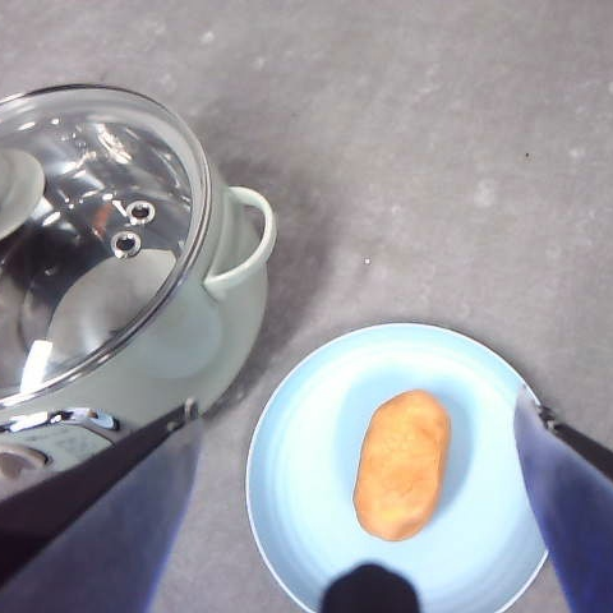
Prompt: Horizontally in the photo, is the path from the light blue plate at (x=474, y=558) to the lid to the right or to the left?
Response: left

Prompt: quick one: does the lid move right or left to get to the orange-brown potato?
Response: right

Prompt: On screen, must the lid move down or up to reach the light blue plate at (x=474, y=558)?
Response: down

